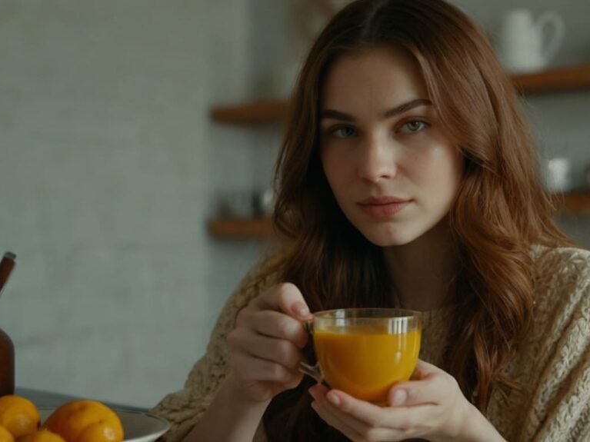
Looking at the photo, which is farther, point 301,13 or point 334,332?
point 301,13

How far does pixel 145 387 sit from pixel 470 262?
6.70 ft

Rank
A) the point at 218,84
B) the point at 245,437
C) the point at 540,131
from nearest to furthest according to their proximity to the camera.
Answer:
the point at 245,437, the point at 540,131, the point at 218,84

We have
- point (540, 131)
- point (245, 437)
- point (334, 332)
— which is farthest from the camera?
point (540, 131)

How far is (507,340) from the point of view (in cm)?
134

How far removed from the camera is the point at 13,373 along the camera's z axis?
1380 millimetres

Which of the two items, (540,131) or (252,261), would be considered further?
(252,261)

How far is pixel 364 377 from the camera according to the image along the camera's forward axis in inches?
37.3

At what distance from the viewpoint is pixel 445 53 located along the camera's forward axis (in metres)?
1.33

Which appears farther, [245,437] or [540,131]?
[540,131]

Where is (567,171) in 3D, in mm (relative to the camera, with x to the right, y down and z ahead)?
(990, -179, 2895)

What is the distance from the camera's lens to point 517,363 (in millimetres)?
1342

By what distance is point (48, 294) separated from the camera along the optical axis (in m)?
2.74

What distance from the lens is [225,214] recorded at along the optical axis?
3.61m

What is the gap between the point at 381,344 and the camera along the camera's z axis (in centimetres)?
94

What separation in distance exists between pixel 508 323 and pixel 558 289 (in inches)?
4.0

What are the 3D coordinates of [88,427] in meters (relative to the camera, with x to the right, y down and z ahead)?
(-0.25, 0.25, 0.99)

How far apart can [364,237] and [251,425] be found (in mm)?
518

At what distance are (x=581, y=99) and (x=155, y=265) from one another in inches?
69.6

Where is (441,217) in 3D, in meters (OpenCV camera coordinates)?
(0.27, -0.01, 1.46)

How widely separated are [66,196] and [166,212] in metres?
0.54

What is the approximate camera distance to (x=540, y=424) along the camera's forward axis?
49.3 inches

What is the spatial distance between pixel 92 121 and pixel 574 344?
2.10 meters
